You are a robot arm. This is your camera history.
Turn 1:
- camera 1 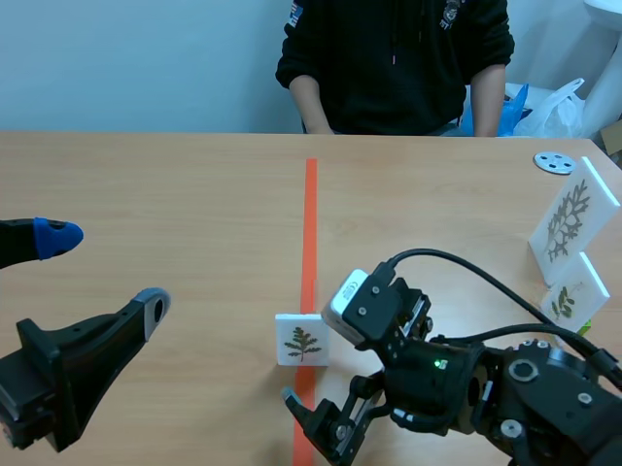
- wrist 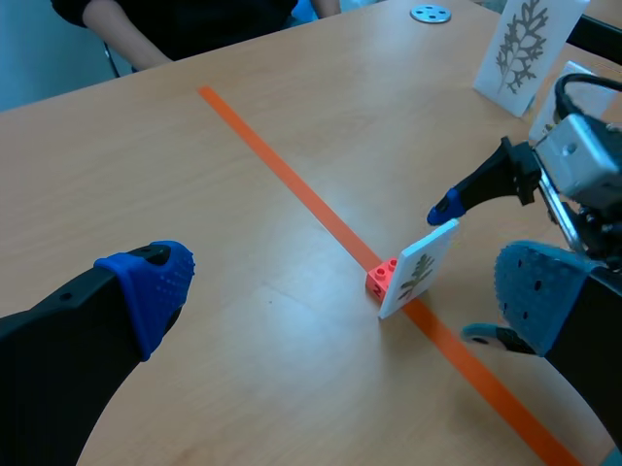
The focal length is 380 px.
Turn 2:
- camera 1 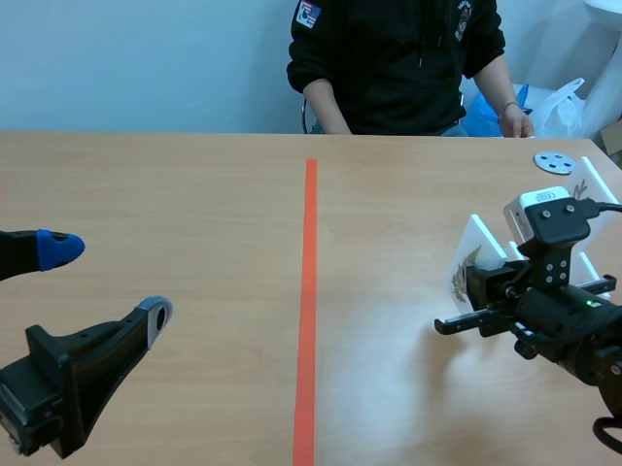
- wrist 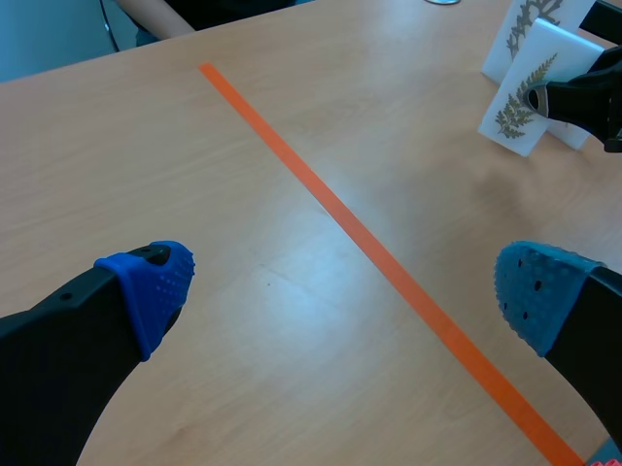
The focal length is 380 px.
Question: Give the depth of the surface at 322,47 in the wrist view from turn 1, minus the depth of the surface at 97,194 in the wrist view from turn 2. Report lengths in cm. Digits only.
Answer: 22.5

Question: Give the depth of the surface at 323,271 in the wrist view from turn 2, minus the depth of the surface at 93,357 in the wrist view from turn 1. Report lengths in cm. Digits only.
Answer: 26.0

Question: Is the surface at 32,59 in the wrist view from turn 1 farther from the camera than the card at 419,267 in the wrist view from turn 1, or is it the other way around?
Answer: surface at 32,59 in the wrist view from turn 1

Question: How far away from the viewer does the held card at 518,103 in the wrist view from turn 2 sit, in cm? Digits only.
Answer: 34.8

